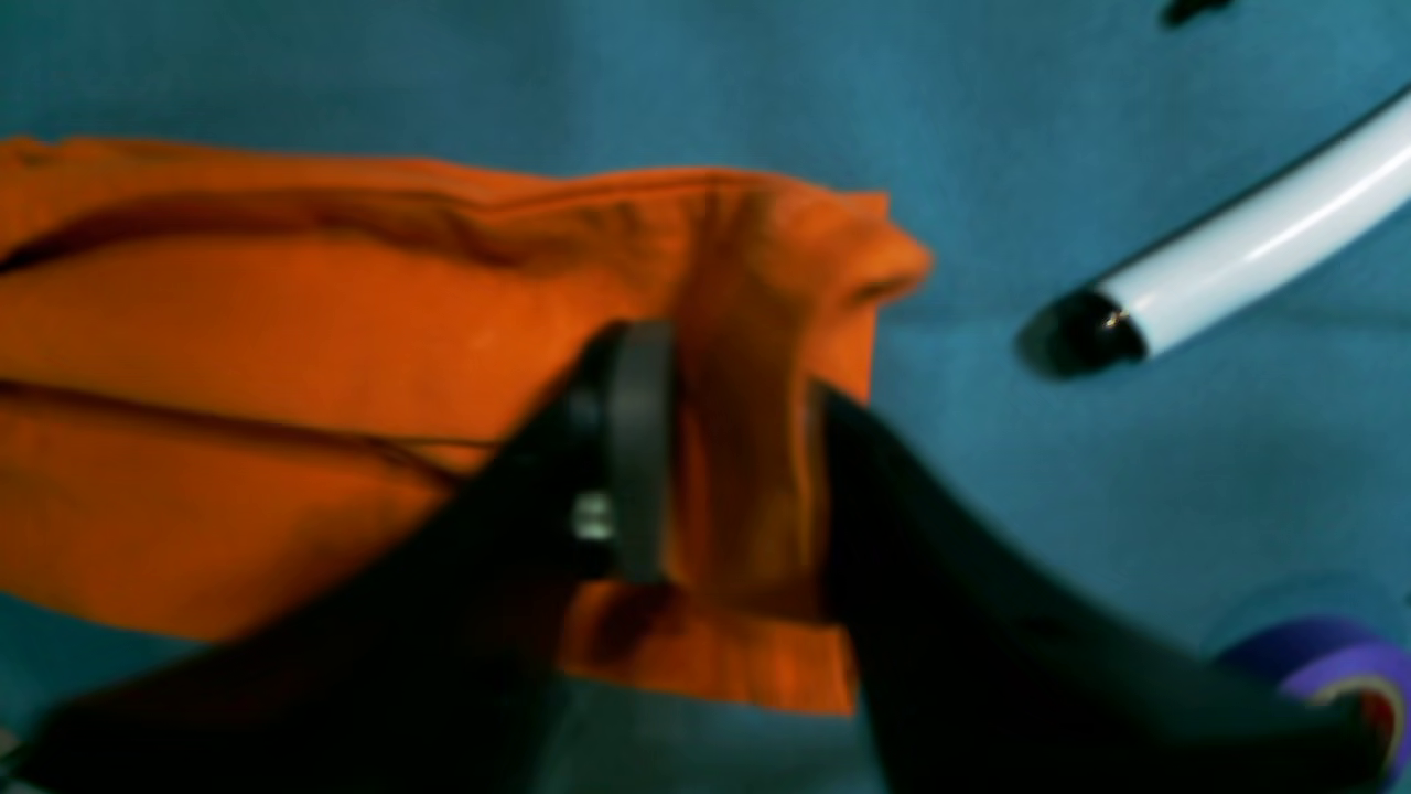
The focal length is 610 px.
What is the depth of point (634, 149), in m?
0.138
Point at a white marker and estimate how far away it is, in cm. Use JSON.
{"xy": [1285, 227], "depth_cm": 11.2}
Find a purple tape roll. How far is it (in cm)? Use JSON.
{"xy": [1320, 657], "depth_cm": 12.4}
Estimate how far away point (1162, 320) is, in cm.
11.6
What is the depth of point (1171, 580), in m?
0.135
